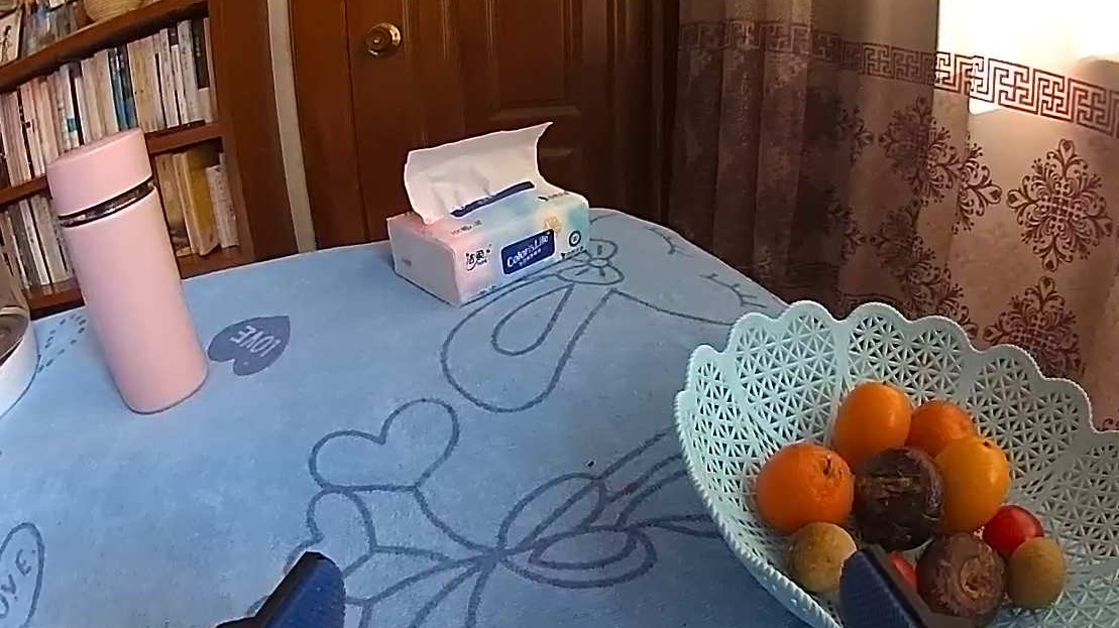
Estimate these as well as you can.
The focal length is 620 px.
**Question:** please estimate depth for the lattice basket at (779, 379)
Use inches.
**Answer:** Maybe 11.1 in.

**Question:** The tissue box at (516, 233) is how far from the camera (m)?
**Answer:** It's 0.416 m away.

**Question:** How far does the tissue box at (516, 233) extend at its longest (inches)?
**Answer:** Best guess, 5.8 in.

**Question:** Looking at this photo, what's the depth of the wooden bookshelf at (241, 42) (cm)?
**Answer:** 89.8 cm or so.

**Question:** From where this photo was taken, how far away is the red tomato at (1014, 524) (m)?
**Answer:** Somewhere near 0.205 m.

